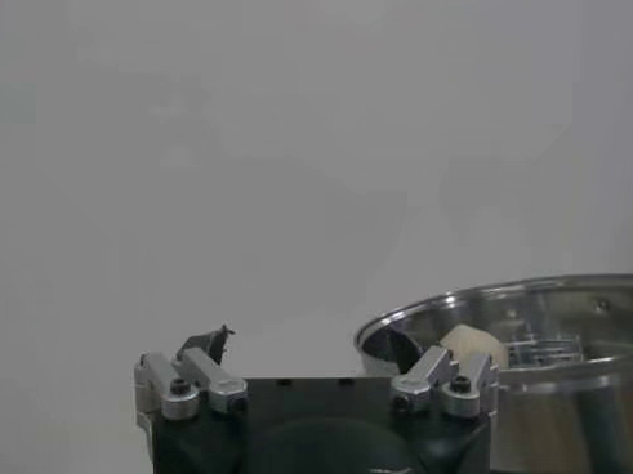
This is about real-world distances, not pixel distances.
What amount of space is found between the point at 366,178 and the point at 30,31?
1.789 ft

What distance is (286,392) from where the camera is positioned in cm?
17.1

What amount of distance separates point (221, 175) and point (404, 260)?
32.4cm

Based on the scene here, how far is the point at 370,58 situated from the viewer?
26.76 inches

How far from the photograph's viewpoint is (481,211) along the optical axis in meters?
0.725

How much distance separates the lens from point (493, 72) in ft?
2.356

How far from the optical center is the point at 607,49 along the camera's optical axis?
0.753m

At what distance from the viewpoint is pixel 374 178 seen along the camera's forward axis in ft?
2.263

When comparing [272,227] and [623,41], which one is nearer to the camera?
[272,227]

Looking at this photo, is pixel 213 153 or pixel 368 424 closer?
pixel 368 424

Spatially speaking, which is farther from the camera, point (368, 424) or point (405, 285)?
point (405, 285)

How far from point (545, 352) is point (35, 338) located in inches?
27.00

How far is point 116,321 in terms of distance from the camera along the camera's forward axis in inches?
24.74

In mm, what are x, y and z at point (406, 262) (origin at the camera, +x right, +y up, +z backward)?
(146, -41, -706)

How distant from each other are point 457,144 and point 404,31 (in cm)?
20.0

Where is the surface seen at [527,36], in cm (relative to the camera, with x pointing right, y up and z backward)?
(34.9, 33.2, -72.6)

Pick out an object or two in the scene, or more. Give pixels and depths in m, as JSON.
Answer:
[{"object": "steamer", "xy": [567, 335], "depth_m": 0.479}]

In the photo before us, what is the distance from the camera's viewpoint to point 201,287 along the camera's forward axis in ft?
2.130
